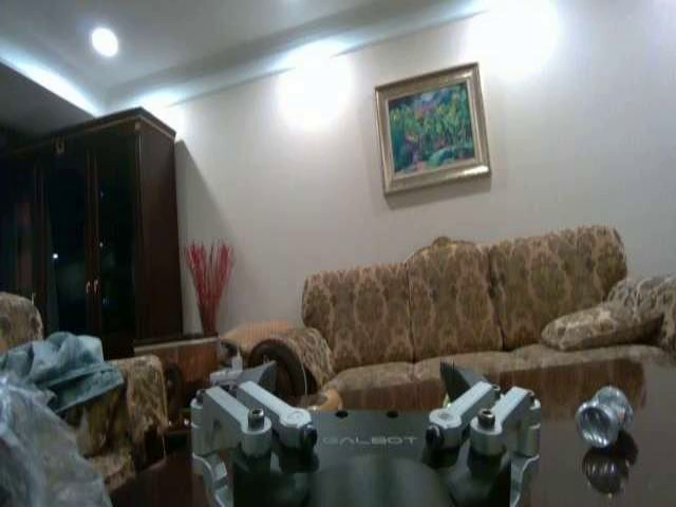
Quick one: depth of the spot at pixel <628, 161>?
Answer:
89.2 in.
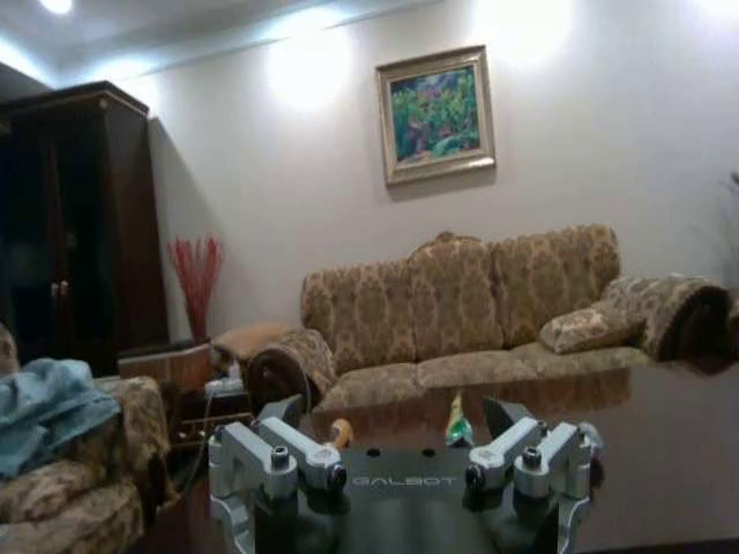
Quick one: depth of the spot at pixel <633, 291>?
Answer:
75.2 in.
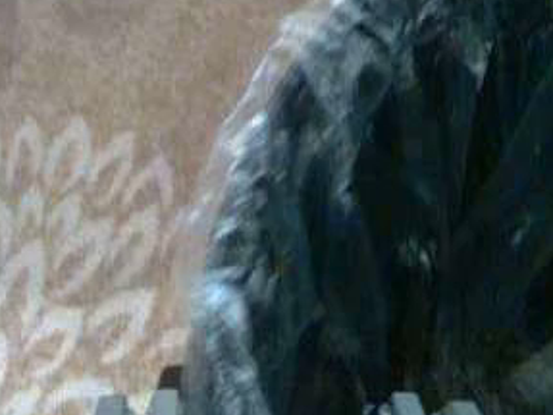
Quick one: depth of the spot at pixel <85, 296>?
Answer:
18.0 in.
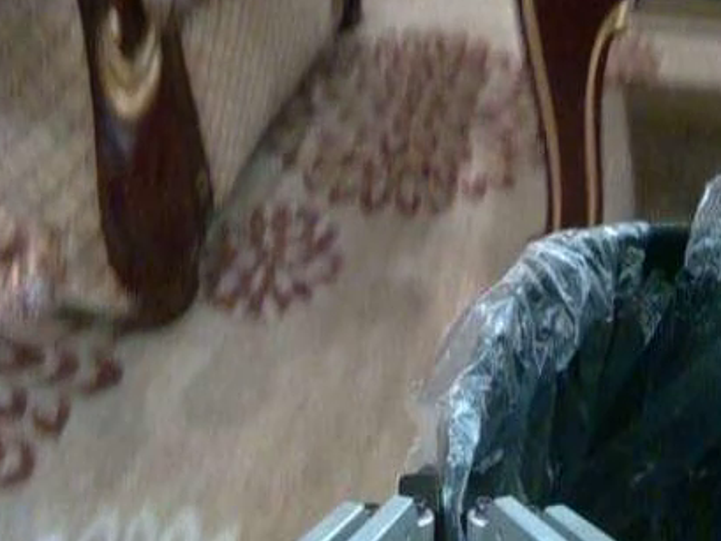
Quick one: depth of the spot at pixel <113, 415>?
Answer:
26.9 in.
